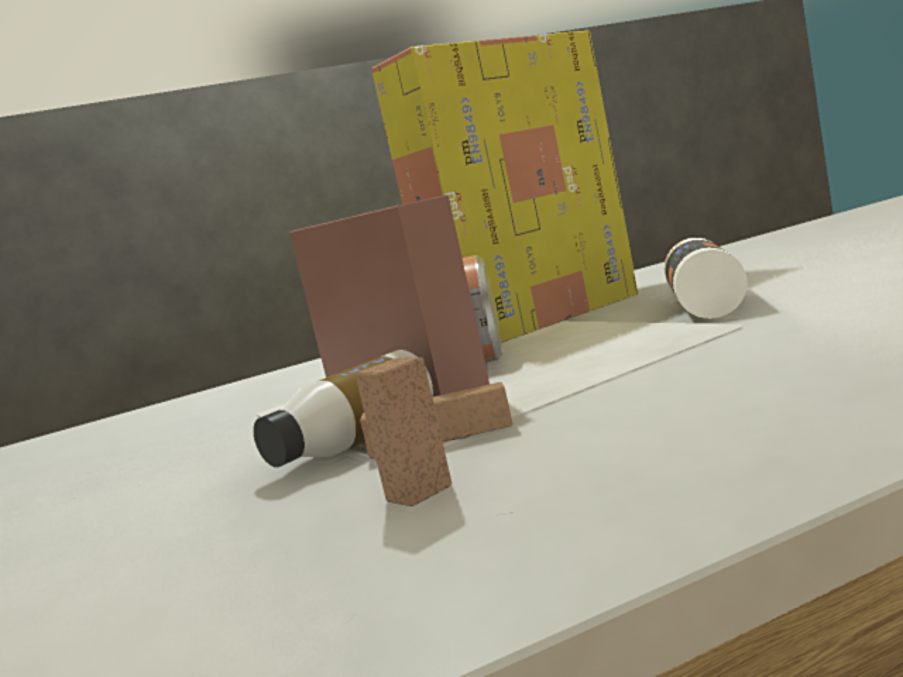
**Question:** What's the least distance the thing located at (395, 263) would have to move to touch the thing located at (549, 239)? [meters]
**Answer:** 0.076 metres.

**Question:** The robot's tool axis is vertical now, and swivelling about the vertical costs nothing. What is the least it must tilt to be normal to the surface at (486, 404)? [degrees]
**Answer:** 90°.

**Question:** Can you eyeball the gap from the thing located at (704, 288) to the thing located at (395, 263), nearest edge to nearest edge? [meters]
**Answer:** 0.178 metres.

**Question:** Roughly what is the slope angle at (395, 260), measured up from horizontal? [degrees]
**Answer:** 90°.

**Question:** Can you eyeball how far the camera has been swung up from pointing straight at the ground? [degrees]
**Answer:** 81°.

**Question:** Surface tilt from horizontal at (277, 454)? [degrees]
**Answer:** 89°.

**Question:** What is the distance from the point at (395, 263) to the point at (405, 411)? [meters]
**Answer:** 0.182 metres.

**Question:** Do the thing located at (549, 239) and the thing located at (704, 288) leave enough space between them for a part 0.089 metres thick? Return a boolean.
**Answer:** False

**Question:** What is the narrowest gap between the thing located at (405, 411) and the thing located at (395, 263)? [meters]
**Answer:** 0.130 metres.

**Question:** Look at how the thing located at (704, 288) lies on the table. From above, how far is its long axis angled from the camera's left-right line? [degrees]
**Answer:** 80°.

